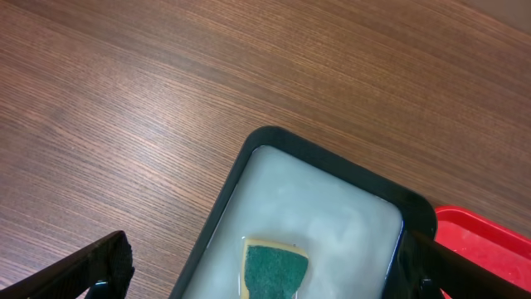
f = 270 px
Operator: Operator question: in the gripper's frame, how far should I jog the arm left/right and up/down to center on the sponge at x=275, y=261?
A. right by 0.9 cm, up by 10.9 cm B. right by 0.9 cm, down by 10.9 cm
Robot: B
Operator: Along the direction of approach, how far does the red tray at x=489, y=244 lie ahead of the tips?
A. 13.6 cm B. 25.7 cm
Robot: A
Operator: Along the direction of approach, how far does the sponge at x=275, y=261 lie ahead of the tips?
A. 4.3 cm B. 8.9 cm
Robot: B
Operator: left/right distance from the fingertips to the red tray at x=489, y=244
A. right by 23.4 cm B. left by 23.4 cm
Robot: A
